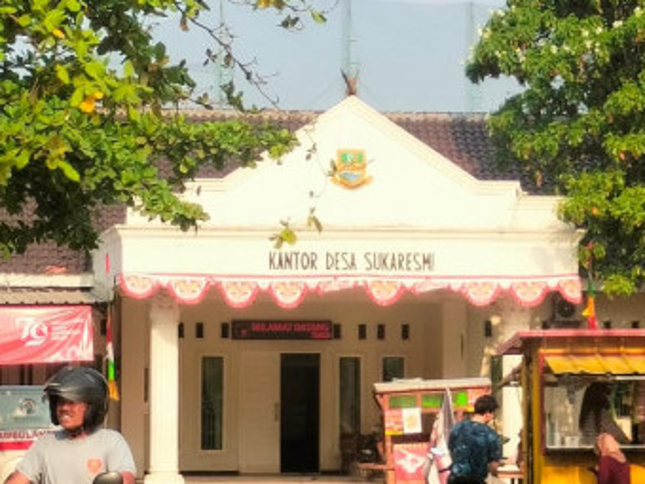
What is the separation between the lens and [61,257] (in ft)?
124

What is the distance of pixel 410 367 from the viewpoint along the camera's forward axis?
123ft

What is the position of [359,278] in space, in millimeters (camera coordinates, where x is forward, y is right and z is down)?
(32566, 584, 569)

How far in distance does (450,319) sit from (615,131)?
5297 millimetres

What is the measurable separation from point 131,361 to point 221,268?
4.39 metres

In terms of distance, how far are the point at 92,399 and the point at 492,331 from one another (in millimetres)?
26325

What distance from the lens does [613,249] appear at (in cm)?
3339

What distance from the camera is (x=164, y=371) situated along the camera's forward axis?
32430mm

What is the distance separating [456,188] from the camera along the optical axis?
33001 mm

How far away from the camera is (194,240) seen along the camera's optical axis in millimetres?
32403

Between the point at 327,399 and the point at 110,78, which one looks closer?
the point at 110,78

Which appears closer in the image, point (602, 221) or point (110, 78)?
point (110, 78)

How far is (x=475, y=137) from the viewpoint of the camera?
39.9 m

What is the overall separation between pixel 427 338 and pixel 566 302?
11.3 feet

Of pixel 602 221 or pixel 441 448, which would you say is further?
pixel 602 221

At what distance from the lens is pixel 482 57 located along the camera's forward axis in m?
32.7

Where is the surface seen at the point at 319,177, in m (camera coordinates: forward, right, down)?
(33.21, -0.05, -1.04)

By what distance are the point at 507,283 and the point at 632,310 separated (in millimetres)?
3618

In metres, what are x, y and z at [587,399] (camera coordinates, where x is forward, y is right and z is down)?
(20.08, 2.58, 1.53)

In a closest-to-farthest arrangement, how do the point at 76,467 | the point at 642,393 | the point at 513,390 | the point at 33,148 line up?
the point at 76,467
the point at 33,148
the point at 642,393
the point at 513,390

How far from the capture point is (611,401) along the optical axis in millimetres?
20157

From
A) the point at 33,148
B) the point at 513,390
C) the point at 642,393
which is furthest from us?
the point at 513,390

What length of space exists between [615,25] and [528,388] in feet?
41.5
